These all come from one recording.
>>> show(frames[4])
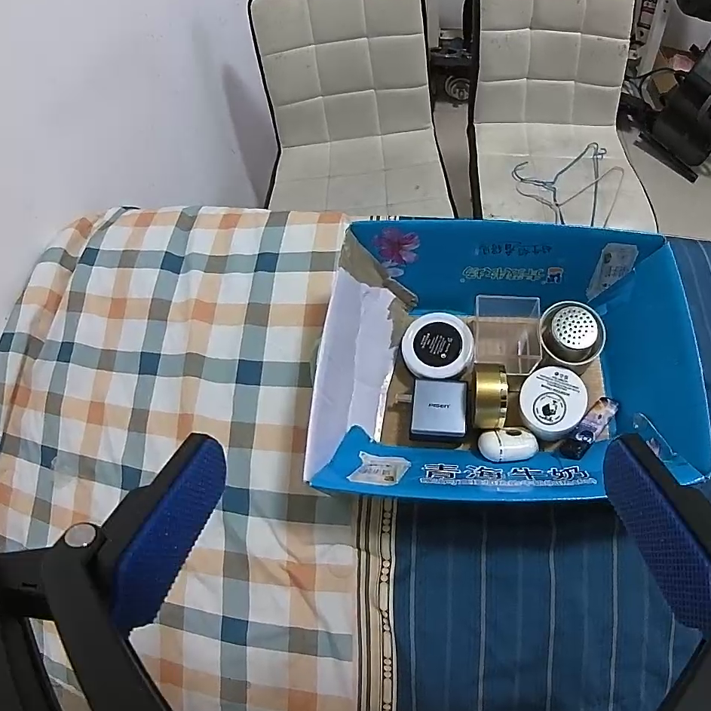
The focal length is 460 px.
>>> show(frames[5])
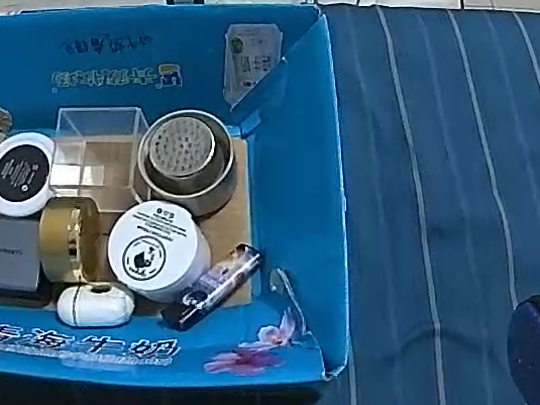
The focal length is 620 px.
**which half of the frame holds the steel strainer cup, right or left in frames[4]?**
Right.

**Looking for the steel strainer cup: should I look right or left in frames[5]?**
Left.

